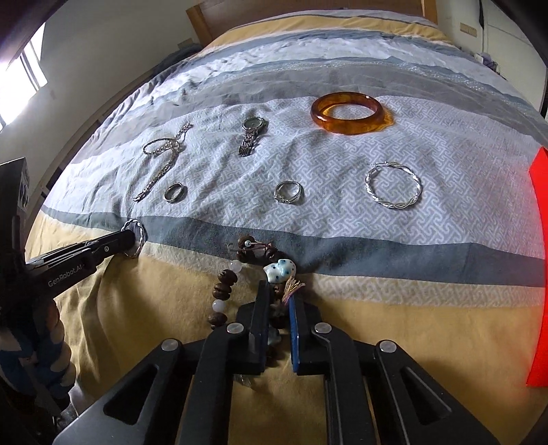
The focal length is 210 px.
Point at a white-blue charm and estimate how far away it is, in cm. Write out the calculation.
Position in the image: (280, 269)
Edge pixels: (267, 278), (295, 264)
Size in the image = √((295 - 267)² + (278 - 264)²) = 31 px
True size ≈ 1.7 cm
Depth = focal length × true size / size in the image = 210 × 1.7 / 31 = 11.5 cm
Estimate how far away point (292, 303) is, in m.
0.097
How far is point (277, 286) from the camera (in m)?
0.112
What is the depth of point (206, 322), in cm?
10.9
